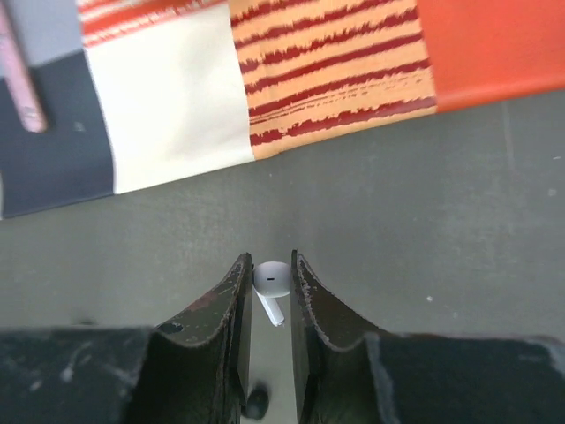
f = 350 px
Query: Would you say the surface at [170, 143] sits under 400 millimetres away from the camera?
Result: Yes.
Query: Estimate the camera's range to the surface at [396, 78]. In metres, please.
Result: Depth: 0.164 metres.
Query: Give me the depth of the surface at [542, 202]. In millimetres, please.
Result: I'd estimate 167 millimetres.
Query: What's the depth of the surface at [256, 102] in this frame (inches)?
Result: The depth is 7.3 inches.
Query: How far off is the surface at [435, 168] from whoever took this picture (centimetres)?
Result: Its depth is about 17.6 centimetres.
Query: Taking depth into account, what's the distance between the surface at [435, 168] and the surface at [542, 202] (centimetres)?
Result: About 5.3 centimetres apart.
